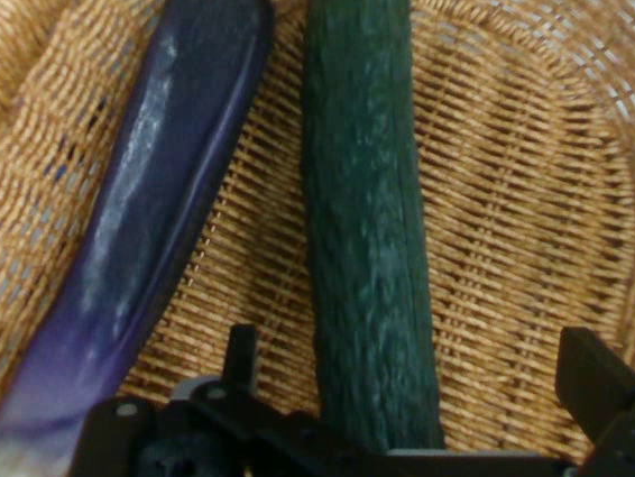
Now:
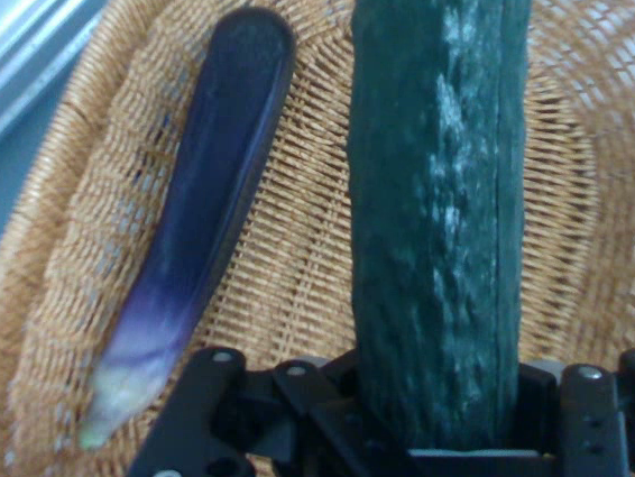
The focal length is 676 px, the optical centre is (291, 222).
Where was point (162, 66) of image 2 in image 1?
[99, 33]
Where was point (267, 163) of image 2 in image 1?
[230, 165]
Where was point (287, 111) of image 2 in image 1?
[259, 101]
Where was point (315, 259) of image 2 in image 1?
[285, 292]
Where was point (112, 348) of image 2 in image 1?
[6, 411]
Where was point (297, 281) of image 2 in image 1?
[261, 319]
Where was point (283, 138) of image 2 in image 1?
[251, 135]
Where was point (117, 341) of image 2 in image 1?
[13, 401]
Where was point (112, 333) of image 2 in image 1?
[10, 387]
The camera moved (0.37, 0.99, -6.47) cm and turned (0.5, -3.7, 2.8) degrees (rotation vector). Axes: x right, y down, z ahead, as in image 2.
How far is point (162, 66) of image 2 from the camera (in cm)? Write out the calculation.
Match in image 1: (99, 33)
Lens distortion: small
Corrected for the turn = (99, 33) rotated by (-0.5, 3.7, -2.8) degrees = (137, 51)
Parallax in x = 137 - 162 = -25 px
Pixels from centre = 137 - 291 = -154 px
Depth = (focal length * move right - pixels from centre * move ahead) / parallax = (676 * 0.37 - (-154) * (-6.47)) / (-25) = (250.12 - 996.38) / (-25) = -746.26 / (-25) = 29.9 cm
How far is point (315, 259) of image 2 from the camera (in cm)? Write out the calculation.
Match in image 1: (285, 292)
Lens distortion: small
Corrected for the turn = (285, 292) rotated by (-0.5, 3.7, -2.8) degrees = (332, 297)
Parallax in y = 297 - 259 = 38 px
Pixels from centre = 297 - 222 = 75 px
Depth = (focal length * move down - pixels from centre * move ahead) / parallax = (676 * 0.99 - 75 * (-6.47)) / 38 = (669.24 - (-485.25)) / 38 = 1154.49 / 38 = 30.4 cm
